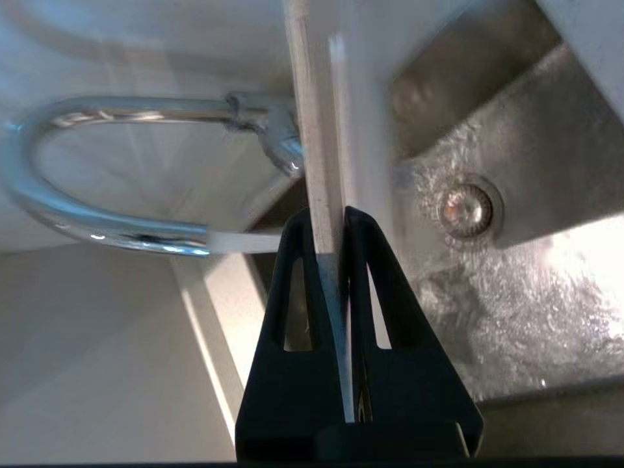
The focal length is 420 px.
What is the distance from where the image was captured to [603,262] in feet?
1.572

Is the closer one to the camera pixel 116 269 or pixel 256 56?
pixel 256 56

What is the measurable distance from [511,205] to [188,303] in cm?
63.3

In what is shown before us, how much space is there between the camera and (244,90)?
19.75 inches

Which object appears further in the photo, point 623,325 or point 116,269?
point 116,269

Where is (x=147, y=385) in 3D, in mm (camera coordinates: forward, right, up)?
(745, -301, -275)

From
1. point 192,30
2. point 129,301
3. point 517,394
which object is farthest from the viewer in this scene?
point 129,301

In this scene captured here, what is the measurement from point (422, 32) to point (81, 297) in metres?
0.691

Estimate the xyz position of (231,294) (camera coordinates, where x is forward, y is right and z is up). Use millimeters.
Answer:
(808, -159, -117)

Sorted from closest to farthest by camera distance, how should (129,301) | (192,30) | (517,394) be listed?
(192,30) < (517,394) < (129,301)

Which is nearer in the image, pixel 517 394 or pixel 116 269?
pixel 517 394

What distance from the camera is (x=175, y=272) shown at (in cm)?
88.4

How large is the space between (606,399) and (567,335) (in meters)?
0.076

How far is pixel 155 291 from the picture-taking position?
83.7 cm

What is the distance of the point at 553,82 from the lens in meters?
0.495

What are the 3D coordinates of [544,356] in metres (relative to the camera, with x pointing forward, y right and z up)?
(0.542, 0.292, -0.155)

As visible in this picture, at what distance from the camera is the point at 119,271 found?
2.640ft

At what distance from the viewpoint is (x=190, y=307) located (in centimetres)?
86.6

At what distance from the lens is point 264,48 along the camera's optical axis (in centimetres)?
45.1

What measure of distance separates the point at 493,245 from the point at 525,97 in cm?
18.9

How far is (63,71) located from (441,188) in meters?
0.491

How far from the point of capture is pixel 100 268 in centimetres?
78.2

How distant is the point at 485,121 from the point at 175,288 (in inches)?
25.76
